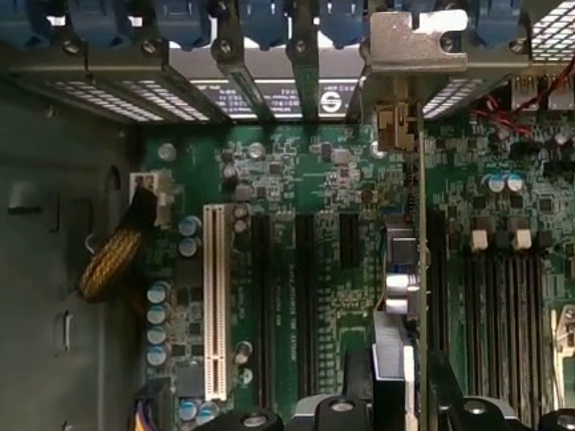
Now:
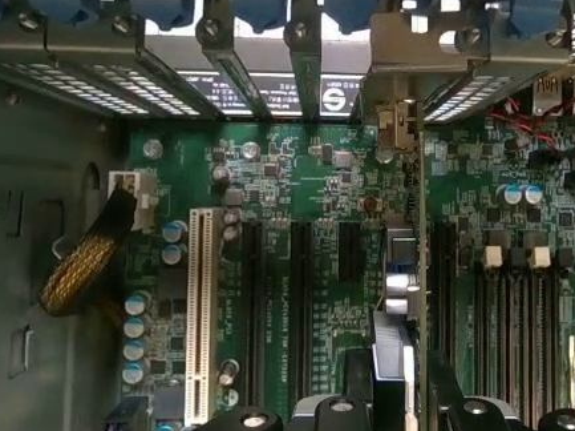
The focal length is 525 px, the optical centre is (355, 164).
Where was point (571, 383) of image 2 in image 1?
[554, 353]
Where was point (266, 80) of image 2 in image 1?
[269, 86]
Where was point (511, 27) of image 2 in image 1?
[478, 38]
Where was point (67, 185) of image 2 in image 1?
[94, 186]
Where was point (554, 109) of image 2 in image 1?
[524, 105]
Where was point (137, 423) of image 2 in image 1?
[162, 400]
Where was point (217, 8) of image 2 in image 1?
[228, 29]
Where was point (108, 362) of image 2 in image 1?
[132, 349]
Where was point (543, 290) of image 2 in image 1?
[527, 270]
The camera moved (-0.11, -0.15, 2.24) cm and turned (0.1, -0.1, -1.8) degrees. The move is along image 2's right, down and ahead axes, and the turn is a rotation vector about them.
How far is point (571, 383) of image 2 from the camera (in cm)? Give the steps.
Match in image 1: (554, 353)
Lens distortion: small
Corrected for the turn = (554, 353) rotated by (-0.1, 0.1, 1.8) degrees = (549, 360)
Disparity in y = 360 - 383 = -23 px
Pixels from centre = 360 - 164 = 196 px
Depth = (focal length * move down - pixels from centre * move ahead) / disparity = (525 * (-0.15) - 196 * 2.24) / (-23) = (-78.75 - 439.04) / (-23) = -517.79 / (-23) = 22.5 cm
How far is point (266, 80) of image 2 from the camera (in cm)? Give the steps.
Match in image 1: (269, 86)
Lens distortion: small
Corrected for the turn = (269, 86) rotated by (-0.1, 0.1, 1.8) degrees = (272, 84)
Disparity in x = 272 - 266 = 6 px, too small to triangulate
Estimated depth ≈ 15.9 cm
